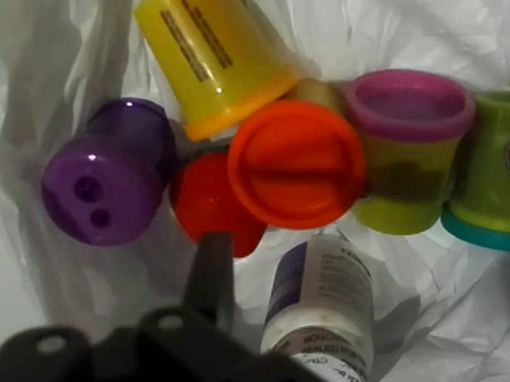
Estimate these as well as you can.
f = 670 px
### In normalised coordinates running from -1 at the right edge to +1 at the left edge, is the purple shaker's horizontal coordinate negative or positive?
Positive

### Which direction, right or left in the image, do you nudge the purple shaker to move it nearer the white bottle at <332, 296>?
Right

